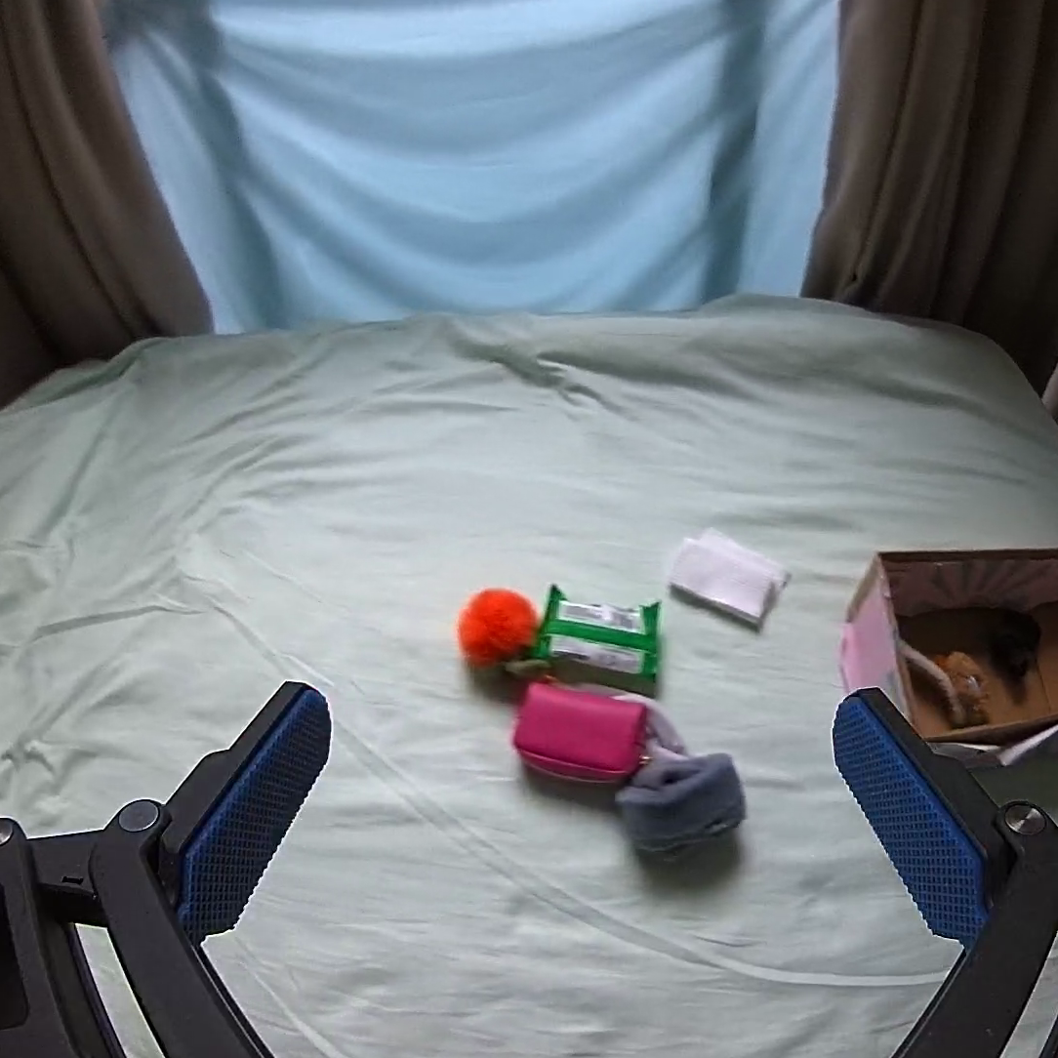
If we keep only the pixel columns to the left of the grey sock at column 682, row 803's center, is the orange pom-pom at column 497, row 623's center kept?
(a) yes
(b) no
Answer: a
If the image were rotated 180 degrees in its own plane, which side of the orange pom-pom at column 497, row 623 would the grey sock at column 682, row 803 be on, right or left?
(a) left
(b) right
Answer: a
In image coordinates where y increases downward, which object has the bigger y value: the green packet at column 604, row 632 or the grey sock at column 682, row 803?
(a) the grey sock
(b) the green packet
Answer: a
